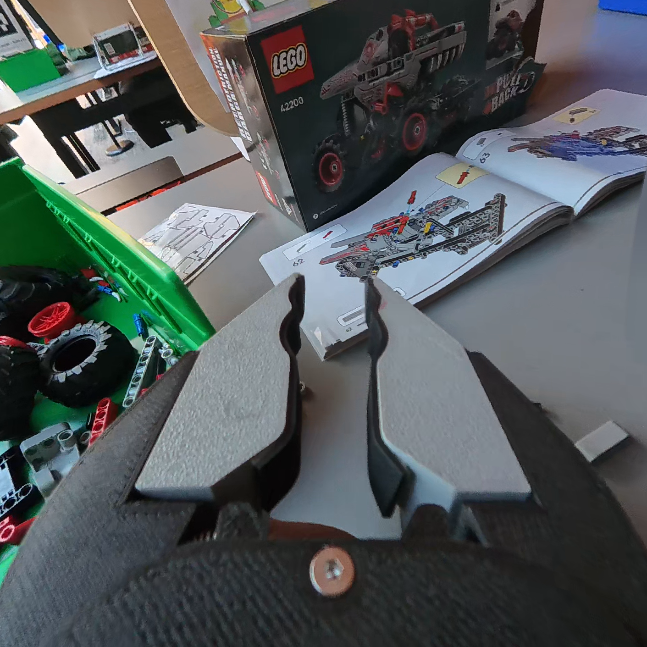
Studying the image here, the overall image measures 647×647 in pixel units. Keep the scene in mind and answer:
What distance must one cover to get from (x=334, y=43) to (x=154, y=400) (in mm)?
258

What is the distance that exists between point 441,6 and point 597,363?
266 millimetres

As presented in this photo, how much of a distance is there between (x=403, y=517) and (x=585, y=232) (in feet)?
0.718

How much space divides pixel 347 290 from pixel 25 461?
0.216 metres

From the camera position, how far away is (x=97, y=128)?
3.418m

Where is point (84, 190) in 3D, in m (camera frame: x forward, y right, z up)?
(0.512, -0.324, 0.180)

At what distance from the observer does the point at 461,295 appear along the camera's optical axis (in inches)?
9.01

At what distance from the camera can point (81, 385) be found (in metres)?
0.229

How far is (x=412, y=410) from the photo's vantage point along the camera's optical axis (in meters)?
0.078

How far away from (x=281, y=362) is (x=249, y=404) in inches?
0.57

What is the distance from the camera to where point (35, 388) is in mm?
224

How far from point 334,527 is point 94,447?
4.73 inches

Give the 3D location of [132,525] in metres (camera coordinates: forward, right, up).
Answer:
(0.061, -0.030, -0.032)

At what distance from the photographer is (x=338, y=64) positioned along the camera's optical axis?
0.809 ft

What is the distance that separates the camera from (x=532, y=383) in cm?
18.1

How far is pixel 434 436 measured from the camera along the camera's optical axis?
0.073 meters

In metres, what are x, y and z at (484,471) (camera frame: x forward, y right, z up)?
(0.066, 0.029, -0.027)

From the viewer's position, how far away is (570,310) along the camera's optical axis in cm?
20.2
